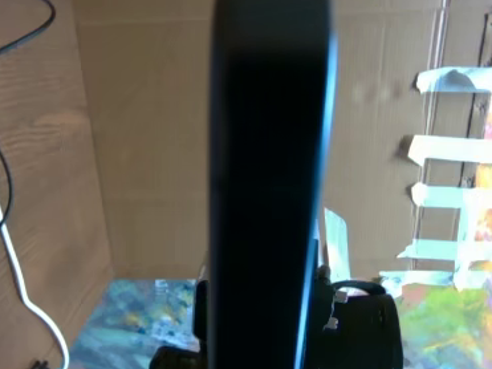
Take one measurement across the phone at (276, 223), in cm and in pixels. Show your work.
Actual size ≈ 1.2 cm
Endpoints: (210, 222), (316, 225)
Apparent size = √((316 − 210)² + (225 − 222)²) = 106 px
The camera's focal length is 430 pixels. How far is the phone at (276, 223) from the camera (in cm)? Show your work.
Distance = focal length × actual size ÷ apparent size = 430 × 1.2 ÷ 106 = 4.9 cm
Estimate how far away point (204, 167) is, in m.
0.986
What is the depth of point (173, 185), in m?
1.005
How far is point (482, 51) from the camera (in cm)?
87.2
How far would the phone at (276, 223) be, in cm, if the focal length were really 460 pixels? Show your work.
Distance = focal length × actual size ÷ apparent size = 460 × 1.2 ÷ 106 = 5.2 cm
